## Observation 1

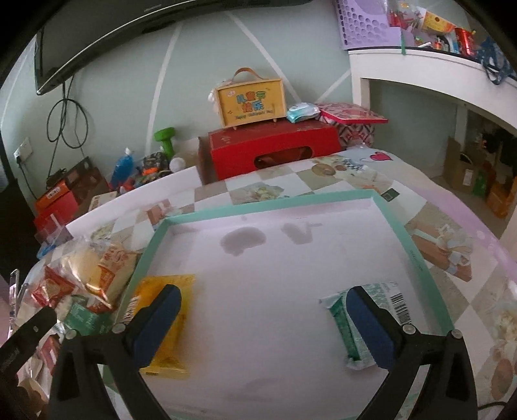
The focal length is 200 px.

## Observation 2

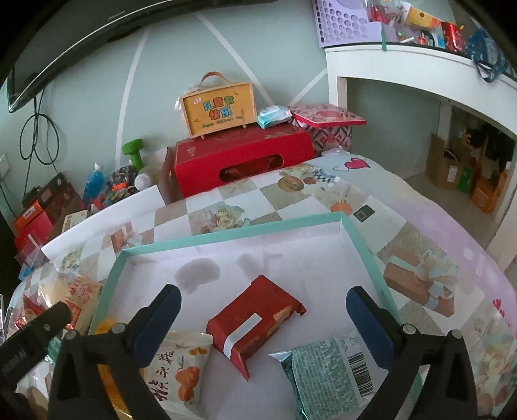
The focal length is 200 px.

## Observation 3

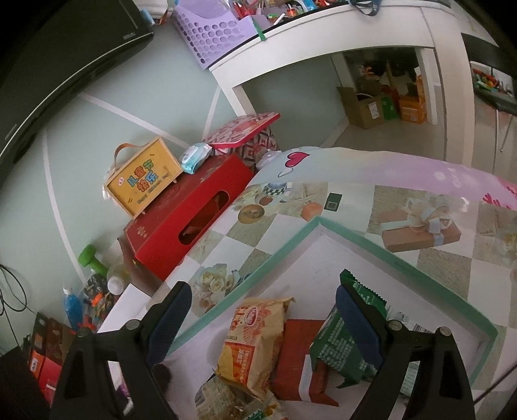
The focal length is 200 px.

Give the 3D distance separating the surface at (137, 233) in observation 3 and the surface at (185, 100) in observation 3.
18.7in
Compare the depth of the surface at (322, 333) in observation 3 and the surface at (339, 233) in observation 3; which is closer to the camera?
The surface at (322, 333) in observation 3
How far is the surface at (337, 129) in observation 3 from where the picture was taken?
49.1in
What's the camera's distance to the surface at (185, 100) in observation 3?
21.6in
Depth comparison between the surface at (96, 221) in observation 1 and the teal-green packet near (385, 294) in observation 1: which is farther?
The surface at (96, 221) in observation 1
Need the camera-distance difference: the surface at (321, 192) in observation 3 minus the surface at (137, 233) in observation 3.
-5.9in
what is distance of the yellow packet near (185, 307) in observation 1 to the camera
7.0in
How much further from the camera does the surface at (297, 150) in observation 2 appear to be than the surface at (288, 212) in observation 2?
6.8in
